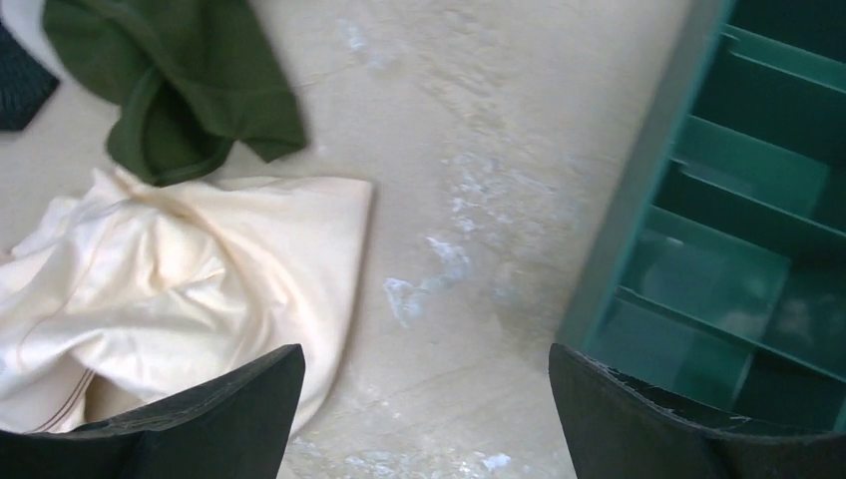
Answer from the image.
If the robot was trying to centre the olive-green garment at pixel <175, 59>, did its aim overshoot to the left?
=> no
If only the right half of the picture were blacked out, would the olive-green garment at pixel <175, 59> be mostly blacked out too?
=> no
